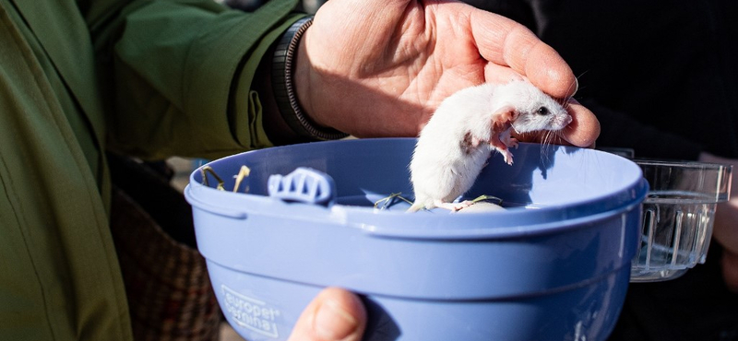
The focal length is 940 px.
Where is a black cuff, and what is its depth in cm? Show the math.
Pixel: (288, 86)
Opposite edges: (283, 34), (306, 137)
Span in pixels = √((306 - 283)² + (137 - 34)²) = 106 px
True span ≈ 5.9 cm
Distance from the camera = focal length · true span / span in pixels = 940 · 5.9 / 106 = 52.3 cm
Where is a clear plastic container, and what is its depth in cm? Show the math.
Pixel: (678, 217)
Opposite edges: (653, 281), (698, 162)
Span in pixels = √((698 - 653)² + (281 - 162)²) = 127 px
True span ≈ 6.5 cm
Distance from the camera = focal length · true span / span in pixels = 940 · 6.5 / 127 = 48.1 cm
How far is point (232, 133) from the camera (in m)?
0.520
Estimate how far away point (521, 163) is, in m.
0.468
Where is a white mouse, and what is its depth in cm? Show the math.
Pixel: (476, 137)
Opposite edges: (408, 209), (539, 89)
Span in pixels = √((539 - 408)² + (209 - 89)²) = 178 px
True span ≈ 8.6 cm
Distance from the camera = focal length · true span / span in pixels = 940 · 8.6 / 178 = 45.4 cm
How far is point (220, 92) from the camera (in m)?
0.503
